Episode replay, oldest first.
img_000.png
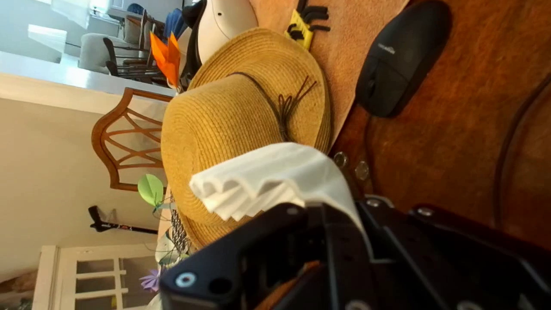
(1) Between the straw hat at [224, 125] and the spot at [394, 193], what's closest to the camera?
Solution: spot at [394, 193]
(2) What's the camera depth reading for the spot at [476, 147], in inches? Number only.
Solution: 9.2
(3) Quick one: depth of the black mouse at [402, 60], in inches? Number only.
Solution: 10.2
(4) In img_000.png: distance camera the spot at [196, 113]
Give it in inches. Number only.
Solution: 13.2
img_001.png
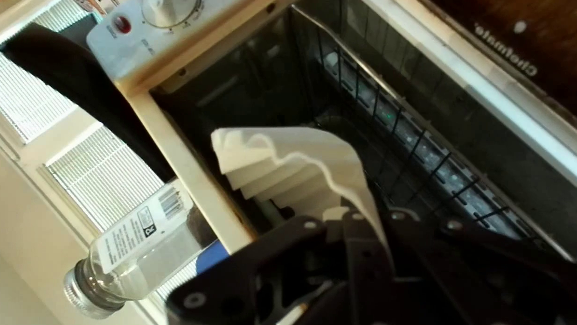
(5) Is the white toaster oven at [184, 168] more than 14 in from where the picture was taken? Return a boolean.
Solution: False
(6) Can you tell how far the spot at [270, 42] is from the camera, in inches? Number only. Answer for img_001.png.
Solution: 10.4
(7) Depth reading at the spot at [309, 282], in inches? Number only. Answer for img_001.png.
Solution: 4.8
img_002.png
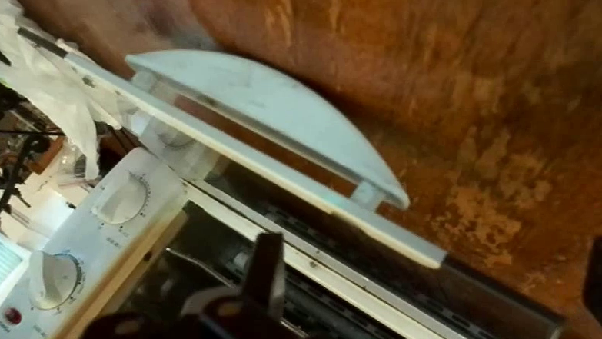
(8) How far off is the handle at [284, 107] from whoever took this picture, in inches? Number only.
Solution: 8.2
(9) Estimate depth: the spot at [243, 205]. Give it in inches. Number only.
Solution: 15.5
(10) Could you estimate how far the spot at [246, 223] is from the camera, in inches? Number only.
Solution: 15.3
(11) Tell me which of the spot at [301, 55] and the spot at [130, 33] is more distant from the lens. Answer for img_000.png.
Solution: spot at [130, 33]
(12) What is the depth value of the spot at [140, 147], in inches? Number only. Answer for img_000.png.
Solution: 51.3
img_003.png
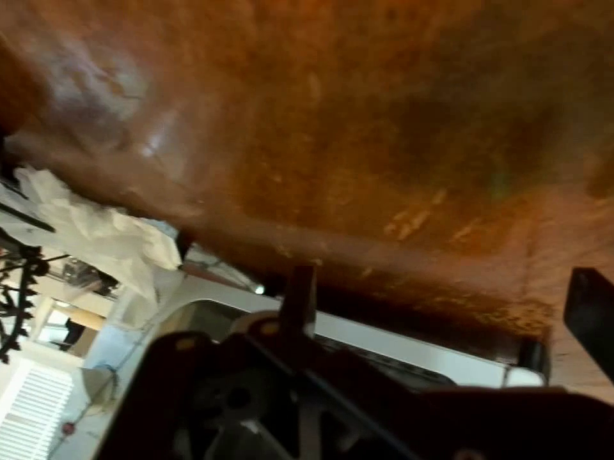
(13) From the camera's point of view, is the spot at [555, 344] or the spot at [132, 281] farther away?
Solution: spot at [132, 281]
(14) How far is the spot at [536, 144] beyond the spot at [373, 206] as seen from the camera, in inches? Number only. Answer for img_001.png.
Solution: 1.7
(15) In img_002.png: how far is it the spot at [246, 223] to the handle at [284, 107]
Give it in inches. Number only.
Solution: 7.6
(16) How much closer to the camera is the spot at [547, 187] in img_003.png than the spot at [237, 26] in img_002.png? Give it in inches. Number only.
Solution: 3.1
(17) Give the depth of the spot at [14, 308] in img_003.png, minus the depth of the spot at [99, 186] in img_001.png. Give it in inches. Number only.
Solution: -59.1
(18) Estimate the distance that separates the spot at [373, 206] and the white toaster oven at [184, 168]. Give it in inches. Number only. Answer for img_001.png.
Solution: 4.7
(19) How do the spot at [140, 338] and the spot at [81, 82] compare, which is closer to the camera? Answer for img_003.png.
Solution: spot at [81, 82]
